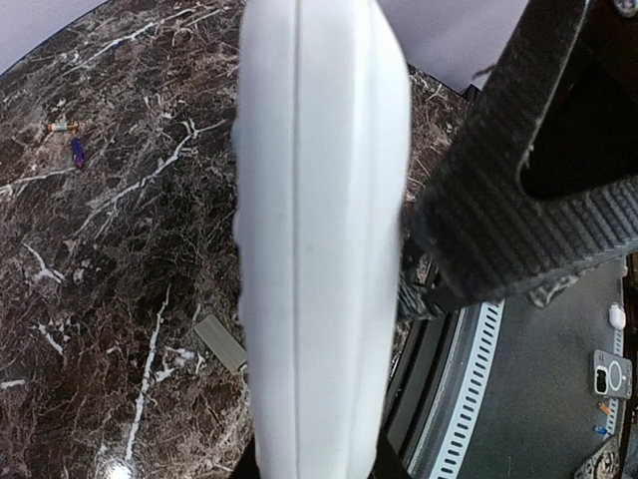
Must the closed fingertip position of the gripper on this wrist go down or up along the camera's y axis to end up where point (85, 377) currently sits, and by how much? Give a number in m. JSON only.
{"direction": "down", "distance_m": 0.072}

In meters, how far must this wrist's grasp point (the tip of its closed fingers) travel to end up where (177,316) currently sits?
0.245

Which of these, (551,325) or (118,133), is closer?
(118,133)

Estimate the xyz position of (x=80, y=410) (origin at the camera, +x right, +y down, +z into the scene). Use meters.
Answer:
(-0.211, 0.155, 0.237)

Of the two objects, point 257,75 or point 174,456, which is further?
point 174,456

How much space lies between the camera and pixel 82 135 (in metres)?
0.346

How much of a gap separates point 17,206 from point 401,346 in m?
0.461

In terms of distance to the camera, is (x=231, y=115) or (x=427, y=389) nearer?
(x=427, y=389)

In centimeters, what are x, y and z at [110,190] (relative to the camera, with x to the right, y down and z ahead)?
(-22.1, -5.6, 33.0)

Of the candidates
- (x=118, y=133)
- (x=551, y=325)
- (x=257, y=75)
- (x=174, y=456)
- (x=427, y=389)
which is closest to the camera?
(x=257, y=75)

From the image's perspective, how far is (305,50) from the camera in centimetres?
3.5

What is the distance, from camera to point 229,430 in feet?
0.889

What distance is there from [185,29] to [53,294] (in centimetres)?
45.4

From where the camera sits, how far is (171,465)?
9.56 inches

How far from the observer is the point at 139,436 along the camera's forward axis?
0.245m

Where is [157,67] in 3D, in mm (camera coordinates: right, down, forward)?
(-224, -252, 419)

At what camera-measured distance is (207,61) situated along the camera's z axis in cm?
44.7

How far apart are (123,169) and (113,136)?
0.182 ft

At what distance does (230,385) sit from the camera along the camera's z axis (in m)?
0.289

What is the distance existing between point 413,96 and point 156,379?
557 millimetres

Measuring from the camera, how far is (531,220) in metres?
0.036

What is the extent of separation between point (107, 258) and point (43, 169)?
0.154 meters

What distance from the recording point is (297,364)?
4.0 cm

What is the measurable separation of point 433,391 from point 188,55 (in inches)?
21.96

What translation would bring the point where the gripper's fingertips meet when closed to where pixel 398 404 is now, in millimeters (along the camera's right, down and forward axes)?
(88, 115, 227)

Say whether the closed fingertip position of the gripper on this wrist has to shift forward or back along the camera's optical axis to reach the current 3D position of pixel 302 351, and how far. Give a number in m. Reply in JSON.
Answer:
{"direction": "back", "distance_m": 0.053}

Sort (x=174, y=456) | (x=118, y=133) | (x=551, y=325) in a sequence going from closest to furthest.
(x=174, y=456) < (x=118, y=133) < (x=551, y=325)
